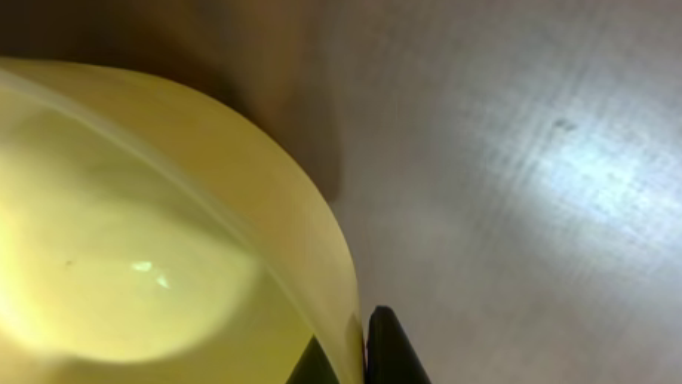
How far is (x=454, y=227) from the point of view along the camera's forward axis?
0.12m

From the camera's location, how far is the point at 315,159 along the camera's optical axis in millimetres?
109

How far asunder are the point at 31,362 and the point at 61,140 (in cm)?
6.5

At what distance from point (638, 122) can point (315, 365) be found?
91 millimetres

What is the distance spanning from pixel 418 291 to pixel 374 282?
0.01 metres

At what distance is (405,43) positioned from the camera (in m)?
0.10

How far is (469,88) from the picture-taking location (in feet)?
0.34

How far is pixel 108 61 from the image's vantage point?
3.83 inches

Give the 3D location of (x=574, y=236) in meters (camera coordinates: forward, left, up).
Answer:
(0.122, -0.060, -0.011)

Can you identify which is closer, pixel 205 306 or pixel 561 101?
pixel 561 101

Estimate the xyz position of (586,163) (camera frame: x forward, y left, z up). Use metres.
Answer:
(0.112, -0.058, 0.007)

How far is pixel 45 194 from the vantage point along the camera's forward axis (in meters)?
0.11

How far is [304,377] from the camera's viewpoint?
0.07 metres

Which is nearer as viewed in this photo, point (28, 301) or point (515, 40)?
point (515, 40)

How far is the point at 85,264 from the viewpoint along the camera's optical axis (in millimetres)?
120

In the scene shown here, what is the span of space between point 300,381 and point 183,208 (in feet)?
0.20

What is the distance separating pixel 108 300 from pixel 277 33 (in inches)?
3.17

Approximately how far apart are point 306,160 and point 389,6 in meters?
0.04

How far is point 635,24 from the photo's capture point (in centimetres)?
9.7

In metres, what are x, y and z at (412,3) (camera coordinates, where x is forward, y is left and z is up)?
(0.094, -0.014, 0.038)

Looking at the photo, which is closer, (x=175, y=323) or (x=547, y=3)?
(x=547, y=3)
